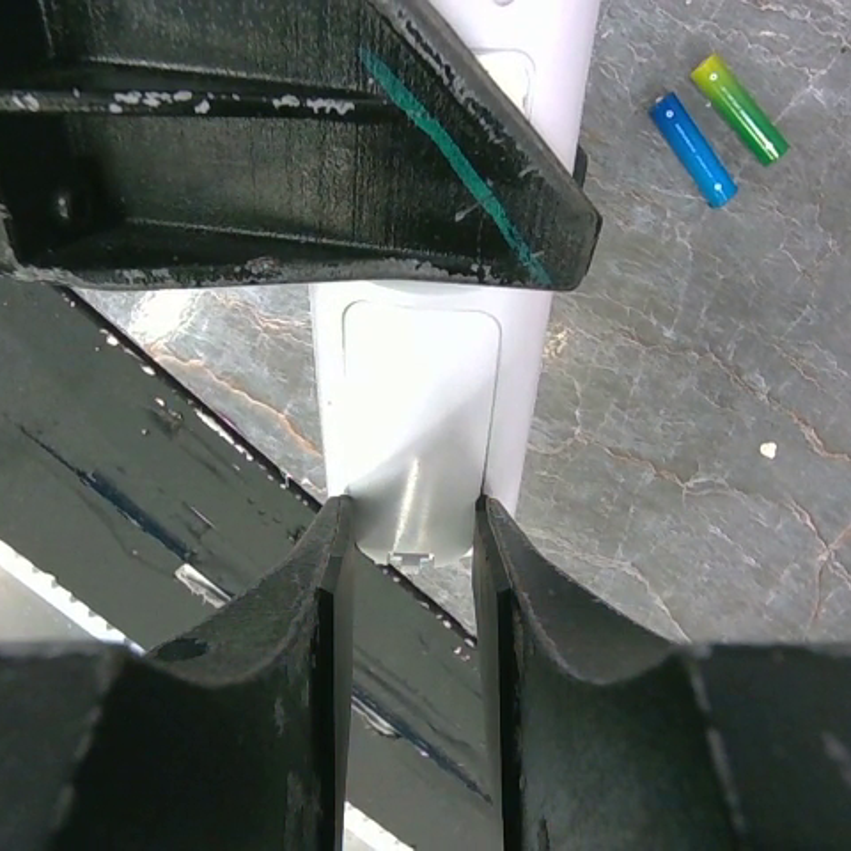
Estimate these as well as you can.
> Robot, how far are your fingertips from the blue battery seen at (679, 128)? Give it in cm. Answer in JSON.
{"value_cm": 17.6}
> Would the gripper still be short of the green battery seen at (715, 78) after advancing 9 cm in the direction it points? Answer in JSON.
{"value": true}
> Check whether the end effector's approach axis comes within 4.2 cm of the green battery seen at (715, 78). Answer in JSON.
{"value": false}
